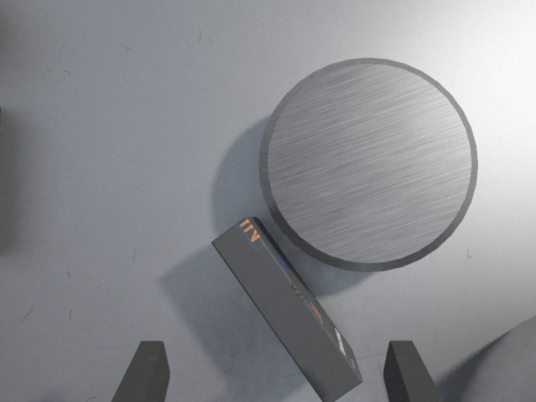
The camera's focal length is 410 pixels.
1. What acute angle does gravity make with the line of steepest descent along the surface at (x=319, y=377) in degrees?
approx. 90°
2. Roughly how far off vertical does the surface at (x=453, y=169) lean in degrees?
approx. 90°
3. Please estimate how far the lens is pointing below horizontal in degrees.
approx. 84°
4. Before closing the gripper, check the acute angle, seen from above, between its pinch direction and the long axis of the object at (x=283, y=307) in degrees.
approx. 55°
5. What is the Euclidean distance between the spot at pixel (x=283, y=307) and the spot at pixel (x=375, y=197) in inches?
approx. 2 inches
